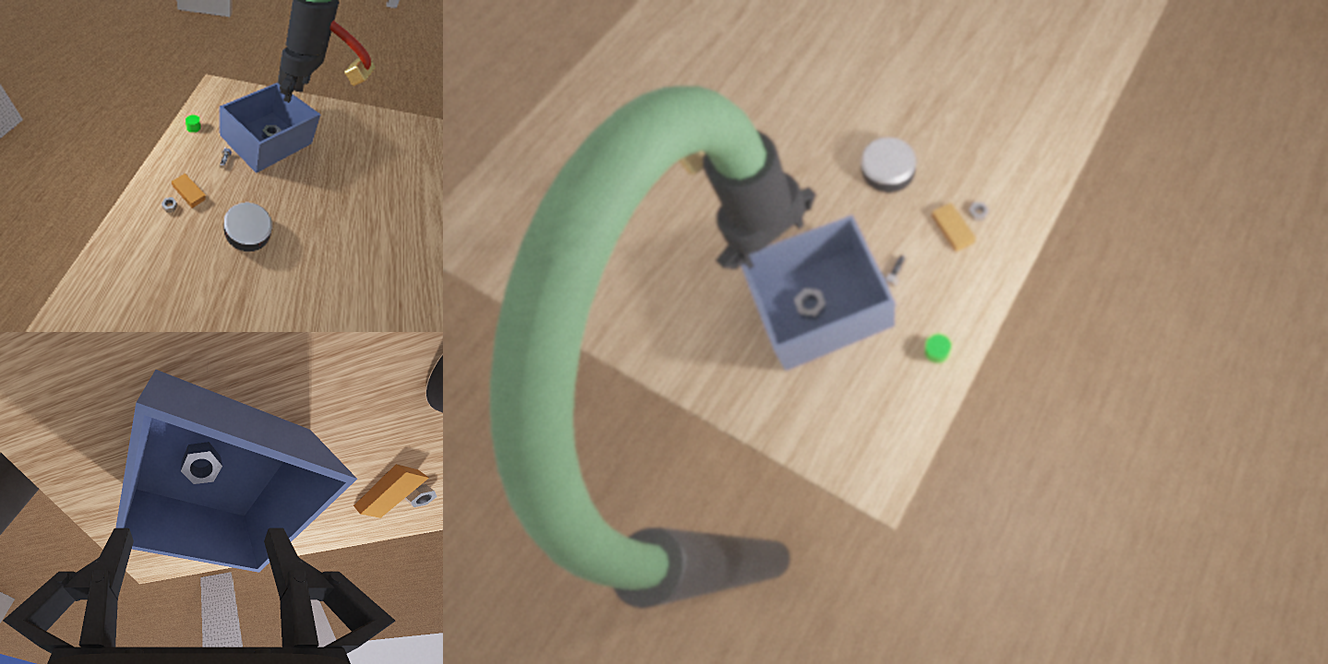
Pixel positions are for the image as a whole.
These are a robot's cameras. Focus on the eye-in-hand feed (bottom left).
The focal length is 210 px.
- How far does the hand have to reach forward to get level with the block in metres? Roughly is fine.
- 0.13 m
- Q: lateral offset of the block from the end effector's fingertips. Answer in metres. Roughly is fine.
- 0.23 m right
